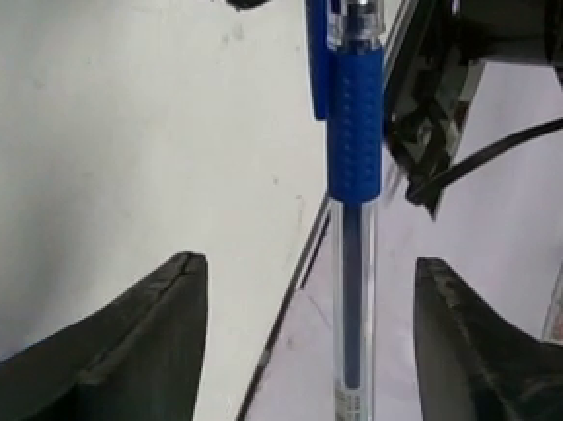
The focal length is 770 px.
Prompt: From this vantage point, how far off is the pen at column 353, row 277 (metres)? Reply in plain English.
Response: The pen at column 353, row 277 lies at roughly 0.147 m from the camera.

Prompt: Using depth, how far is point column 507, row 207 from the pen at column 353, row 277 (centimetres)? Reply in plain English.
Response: Point column 507, row 207 and the pen at column 353, row 277 sit about 49.0 cm from each other.

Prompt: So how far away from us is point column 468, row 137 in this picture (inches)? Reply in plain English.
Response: In this image, the depth of point column 468, row 137 is roughly 19.9 in.

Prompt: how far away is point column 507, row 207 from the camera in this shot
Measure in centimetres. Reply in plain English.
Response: From where the picture was taken, point column 507, row 207 is about 60.7 cm away.

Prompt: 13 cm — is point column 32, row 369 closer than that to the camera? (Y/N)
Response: Y.

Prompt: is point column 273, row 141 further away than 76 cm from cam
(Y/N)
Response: N.

